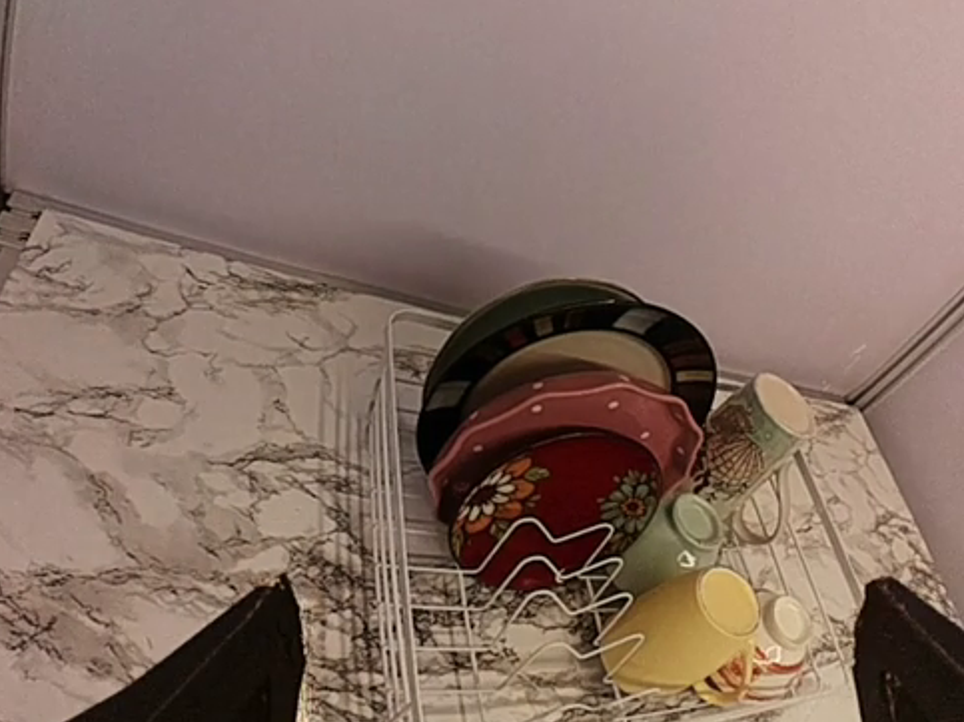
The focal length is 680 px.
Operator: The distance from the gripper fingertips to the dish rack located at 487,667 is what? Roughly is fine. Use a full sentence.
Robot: The distance from the fingertips to the dish rack is 402 mm.
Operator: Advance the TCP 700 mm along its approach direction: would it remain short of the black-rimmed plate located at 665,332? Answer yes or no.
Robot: no
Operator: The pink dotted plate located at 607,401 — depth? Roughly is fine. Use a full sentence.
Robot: The depth of the pink dotted plate located at 607,401 is 432 mm.
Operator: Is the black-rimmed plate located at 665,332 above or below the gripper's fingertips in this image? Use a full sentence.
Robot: In the image, the black-rimmed plate located at 665,332 is above the gripper's fingertips.
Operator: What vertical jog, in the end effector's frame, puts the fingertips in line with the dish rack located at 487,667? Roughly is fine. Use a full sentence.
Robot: The up/down offset of the dish rack located at 487,667 from the tool axis, in the gripper frame, is 339 mm down.
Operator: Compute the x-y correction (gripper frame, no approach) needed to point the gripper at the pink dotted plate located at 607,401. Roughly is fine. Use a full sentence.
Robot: To line the gripper up with the pink dotted plate located at 607,401 in its own frame, it should move 23 mm right and 164 mm down.
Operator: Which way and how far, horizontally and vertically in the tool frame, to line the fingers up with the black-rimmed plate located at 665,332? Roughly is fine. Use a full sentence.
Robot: The sideways and vertical offset from the gripper's axis to the black-rimmed plate located at 665,332 is 63 mm right and 133 mm down.
